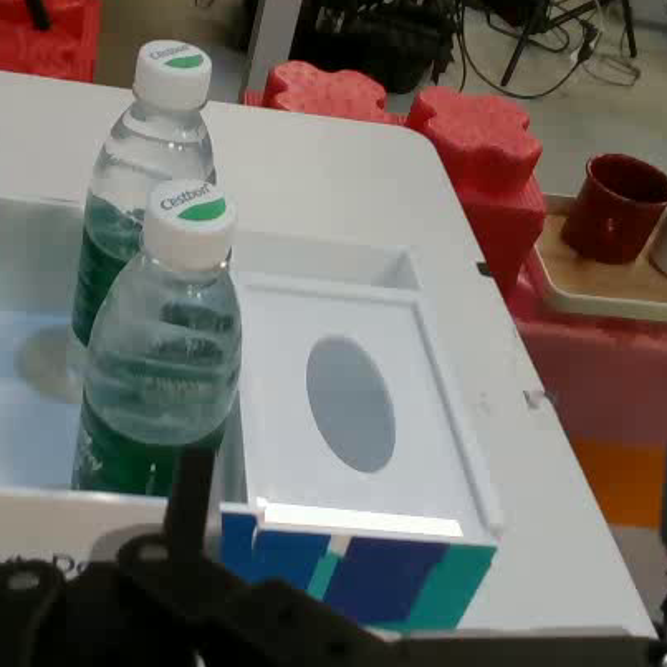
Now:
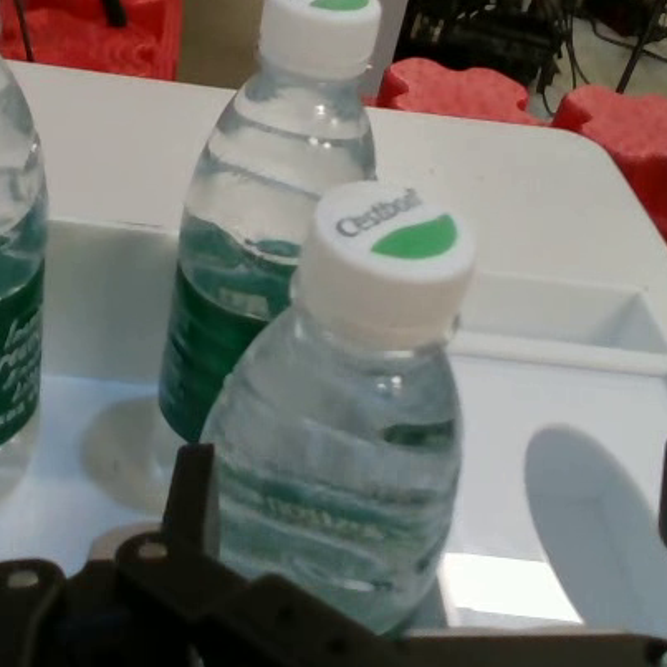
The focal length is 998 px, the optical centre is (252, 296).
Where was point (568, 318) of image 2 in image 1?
[363, 268]
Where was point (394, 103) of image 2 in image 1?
[275, 100]
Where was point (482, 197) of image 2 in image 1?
[330, 180]
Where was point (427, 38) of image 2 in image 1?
[330, 29]
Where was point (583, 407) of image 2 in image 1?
[356, 325]
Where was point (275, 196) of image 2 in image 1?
[146, 183]
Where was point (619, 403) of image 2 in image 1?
[381, 322]
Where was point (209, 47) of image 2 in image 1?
[129, 31]
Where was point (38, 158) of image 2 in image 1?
out of view
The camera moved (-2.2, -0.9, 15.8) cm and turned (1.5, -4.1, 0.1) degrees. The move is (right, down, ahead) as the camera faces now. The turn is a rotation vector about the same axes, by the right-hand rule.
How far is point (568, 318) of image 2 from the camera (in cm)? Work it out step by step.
Match in image 1: (363, 268)
Lens distortion: small
With the camera's turn undone = (363, 268) rotated by (-1.5, 4.1, -0.1) degrees = (436, 294)
Disparity in x = 436 - 568 = -132 px
Pixels from centre = 436 - 252 = 184 px
Depth = (focal length × move right - pixels from centre × move ahead) / disparity = (998 × (-2.2) - 184 × 15.8) / (-132) = (-2195.6 - 2907.2) / (-132) = -5102.8 / (-132) = 38.7 cm
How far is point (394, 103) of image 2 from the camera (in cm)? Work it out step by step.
Match in image 1: (275, 100)
Lens distortion: small
With the camera's turn undone = (275, 100) rotated by (-1.5, 4.1, -0.1) degrees = (346, 126)
Disparity in x = 346 - 394 = -48 px
Pixels from centre = 346 - 252 = 94 px
Depth = (focal length × move right - pixels from centre × move ahead) / disparity = (998 × (-2.2) - 94 × 15.8) / (-48) = (-2195.6 - 1485.2) / (-48) = -3680.8 / (-48) = 76.7 cm
